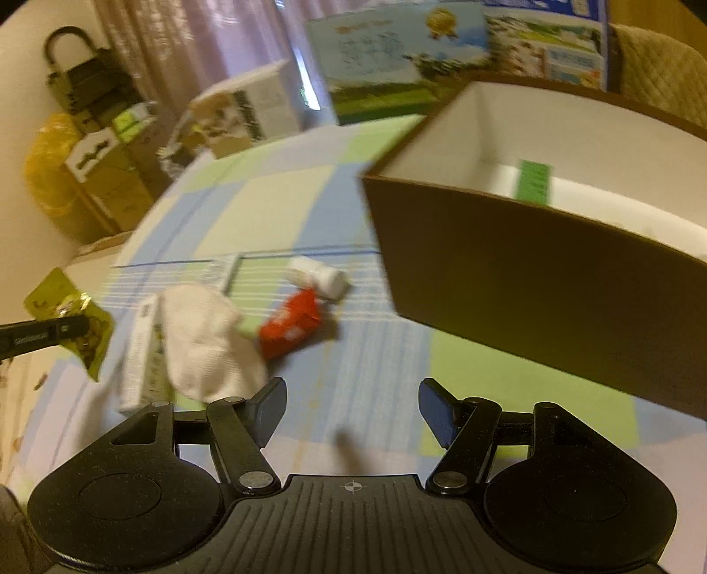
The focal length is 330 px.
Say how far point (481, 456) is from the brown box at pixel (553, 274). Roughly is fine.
Around 11 cm.
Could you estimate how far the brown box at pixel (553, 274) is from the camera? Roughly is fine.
Around 14 cm.
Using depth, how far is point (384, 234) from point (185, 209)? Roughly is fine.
Around 42 cm.
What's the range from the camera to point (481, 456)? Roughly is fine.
Around 7 cm.
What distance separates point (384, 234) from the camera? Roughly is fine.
Around 19 cm.
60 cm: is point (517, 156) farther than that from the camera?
No.
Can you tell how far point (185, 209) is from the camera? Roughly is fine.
Around 47 cm.
